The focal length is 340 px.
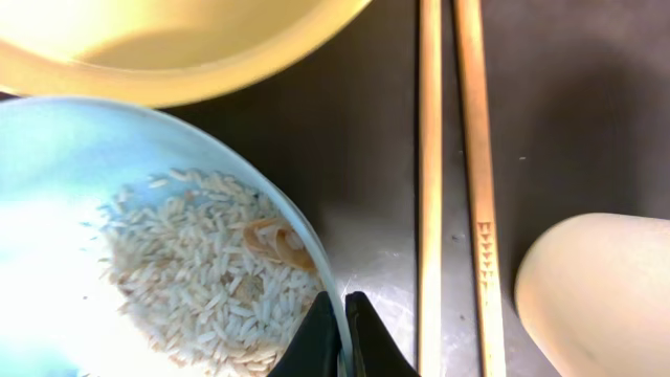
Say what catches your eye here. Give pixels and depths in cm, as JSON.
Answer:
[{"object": "chopsticks", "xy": [429, 157], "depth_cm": 11.6}, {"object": "white cup", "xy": [597, 283], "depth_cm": 9.7}, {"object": "light blue bowl", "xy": [63, 157], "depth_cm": 9.1}]

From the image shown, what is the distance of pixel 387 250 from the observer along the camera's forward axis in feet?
0.408

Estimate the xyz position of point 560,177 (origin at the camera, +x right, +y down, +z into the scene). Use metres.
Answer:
(0.082, -0.004, 0.125)

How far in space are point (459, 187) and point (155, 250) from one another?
0.343 feet

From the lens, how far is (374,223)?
0.122 m

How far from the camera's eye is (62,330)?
104 mm

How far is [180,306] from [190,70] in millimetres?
75

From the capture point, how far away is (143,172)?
101 millimetres

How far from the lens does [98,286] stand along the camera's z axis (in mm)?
107

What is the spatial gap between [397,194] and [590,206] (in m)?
0.075

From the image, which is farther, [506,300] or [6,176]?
[506,300]

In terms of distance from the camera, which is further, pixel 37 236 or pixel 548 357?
pixel 548 357

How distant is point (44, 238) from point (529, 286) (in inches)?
6.23

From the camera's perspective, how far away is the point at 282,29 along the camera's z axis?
10.8 cm

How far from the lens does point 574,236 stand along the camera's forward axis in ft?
0.378

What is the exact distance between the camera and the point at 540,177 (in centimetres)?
12.4

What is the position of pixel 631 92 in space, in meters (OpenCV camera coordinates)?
(0.107, -0.035, 0.122)
